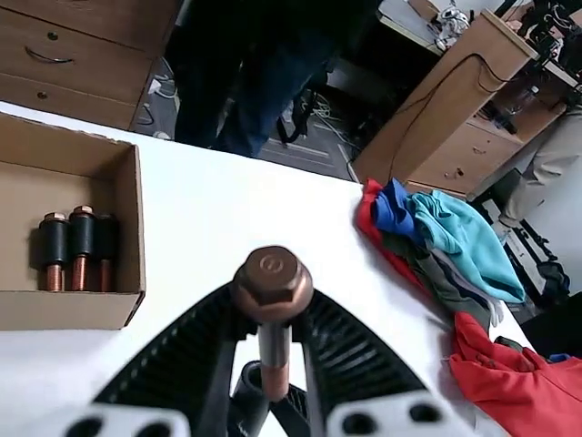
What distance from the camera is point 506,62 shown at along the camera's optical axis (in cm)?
145.0

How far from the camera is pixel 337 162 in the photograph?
214.4cm

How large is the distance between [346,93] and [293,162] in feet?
2.77

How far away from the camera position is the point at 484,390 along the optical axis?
17.00 inches

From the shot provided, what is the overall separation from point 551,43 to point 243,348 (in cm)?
181.6

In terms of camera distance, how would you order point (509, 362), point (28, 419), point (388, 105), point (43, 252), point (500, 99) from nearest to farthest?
1. point (28, 419)
2. point (43, 252)
3. point (509, 362)
4. point (500, 99)
5. point (388, 105)

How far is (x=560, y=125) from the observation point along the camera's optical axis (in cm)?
179.5

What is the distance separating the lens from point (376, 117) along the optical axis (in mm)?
2342

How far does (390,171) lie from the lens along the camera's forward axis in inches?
74.46

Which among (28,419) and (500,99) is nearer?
(28,419)

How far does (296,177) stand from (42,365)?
0.41m

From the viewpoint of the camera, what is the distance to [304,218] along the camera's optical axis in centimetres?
55.8

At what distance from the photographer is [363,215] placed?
0.60 meters

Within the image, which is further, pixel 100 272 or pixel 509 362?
pixel 509 362

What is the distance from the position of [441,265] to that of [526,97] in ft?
5.30

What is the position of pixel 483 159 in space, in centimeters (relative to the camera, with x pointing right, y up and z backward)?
(86.3, 25.7, -185.4)

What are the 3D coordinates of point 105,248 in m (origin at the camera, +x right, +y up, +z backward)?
(-0.162, -0.028, -0.358)
